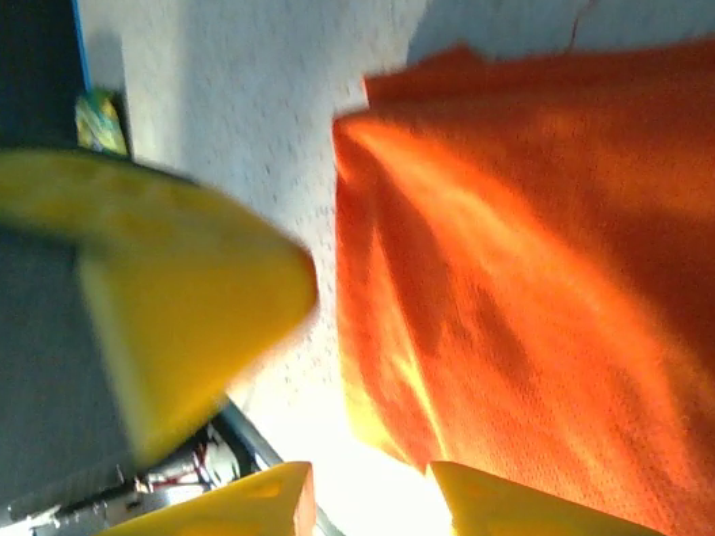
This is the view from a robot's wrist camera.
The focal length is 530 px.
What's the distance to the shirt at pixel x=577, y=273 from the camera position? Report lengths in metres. Approximately 0.110 m
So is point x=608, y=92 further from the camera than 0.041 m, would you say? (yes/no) Yes
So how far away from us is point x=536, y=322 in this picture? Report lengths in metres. Approximately 0.125 m
